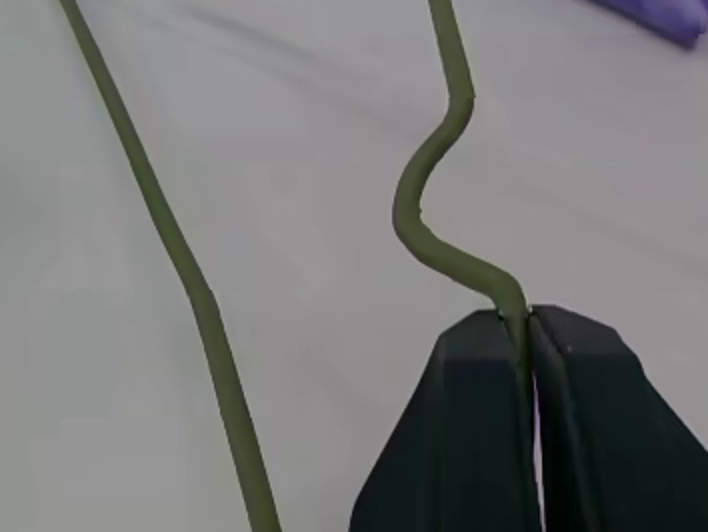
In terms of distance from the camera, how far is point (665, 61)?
0.397 metres

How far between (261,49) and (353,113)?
0.132 feet

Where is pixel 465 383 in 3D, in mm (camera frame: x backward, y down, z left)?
(-75, 11, -11)

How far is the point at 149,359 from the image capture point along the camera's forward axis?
0.180 m

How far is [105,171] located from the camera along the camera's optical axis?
0.215 m

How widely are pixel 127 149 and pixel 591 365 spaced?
0.175 metres

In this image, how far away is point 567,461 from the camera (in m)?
0.070

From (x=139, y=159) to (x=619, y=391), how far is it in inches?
6.91

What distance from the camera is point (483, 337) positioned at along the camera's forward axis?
8.5 centimetres

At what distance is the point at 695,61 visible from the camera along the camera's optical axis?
0.409 meters

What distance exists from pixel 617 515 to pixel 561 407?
0.013 m

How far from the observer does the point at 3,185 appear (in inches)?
7.95

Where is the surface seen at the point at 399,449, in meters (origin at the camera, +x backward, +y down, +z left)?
(-0.073, 0.017, -0.004)

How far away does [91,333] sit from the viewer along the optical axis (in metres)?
0.181

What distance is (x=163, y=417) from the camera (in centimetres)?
17.3

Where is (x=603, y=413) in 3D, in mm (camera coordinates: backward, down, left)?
(-71, 14, -23)
